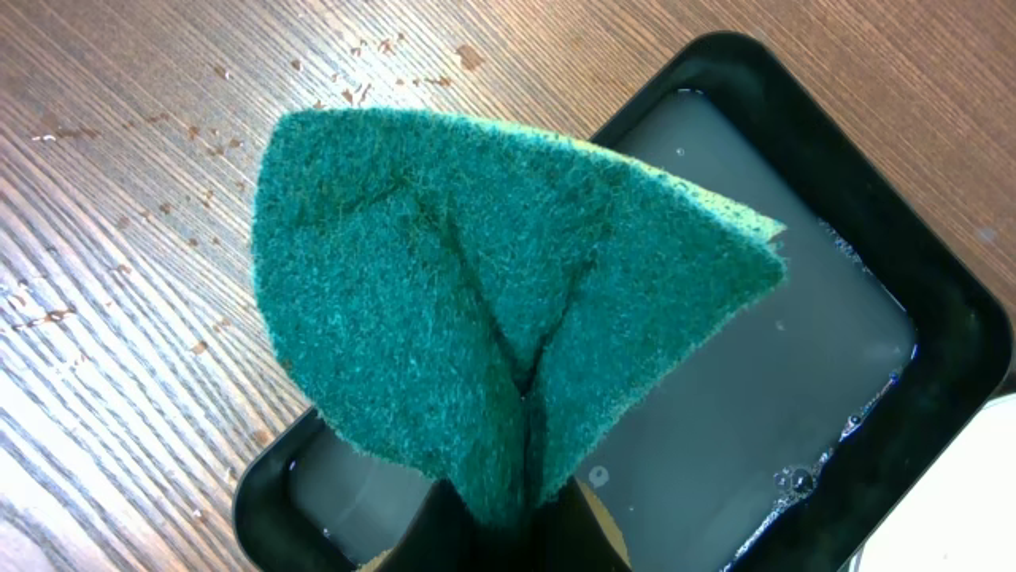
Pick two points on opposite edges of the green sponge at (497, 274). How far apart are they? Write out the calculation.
Real size ≈ 5.4 cm
Opposite edges: (415, 466), (558, 135)
Apparent size = √((558 - 415)² + (466 - 135)²) = 361 px
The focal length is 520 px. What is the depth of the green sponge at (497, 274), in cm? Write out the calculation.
Depth = focal length · real size / apparent size = 520 · 5.4 / 361 = 7.8 cm
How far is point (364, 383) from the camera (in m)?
0.08
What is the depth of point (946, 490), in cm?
23.7
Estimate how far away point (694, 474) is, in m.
0.23
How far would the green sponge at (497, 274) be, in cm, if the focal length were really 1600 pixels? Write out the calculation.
Depth = focal length · real size / apparent size = 1600 · 5.4 / 361 = 23.9 cm
